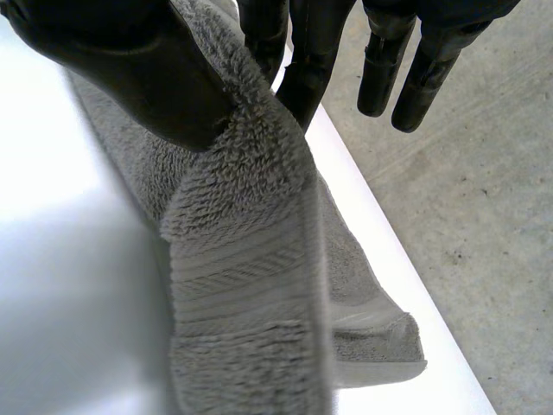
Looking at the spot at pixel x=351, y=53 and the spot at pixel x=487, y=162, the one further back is the spot at pixel x=351, y=53.
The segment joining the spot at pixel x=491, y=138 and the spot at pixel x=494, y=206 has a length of 11.7 cm.
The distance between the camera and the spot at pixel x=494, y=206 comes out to 56.6 cm.
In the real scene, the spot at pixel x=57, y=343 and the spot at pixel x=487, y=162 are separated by 64.8 cm, point to point.
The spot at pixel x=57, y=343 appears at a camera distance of 13.7 cm.
